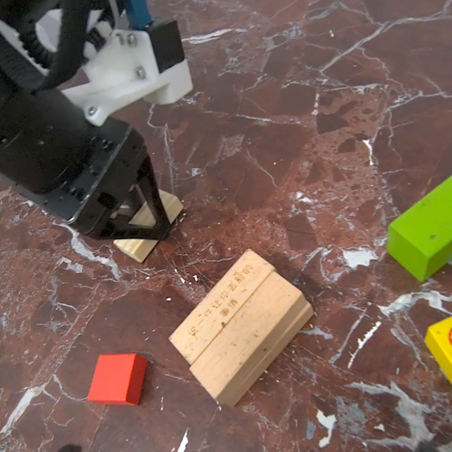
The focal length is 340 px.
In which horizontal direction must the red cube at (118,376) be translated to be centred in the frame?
Right
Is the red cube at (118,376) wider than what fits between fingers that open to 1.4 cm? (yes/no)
Yes
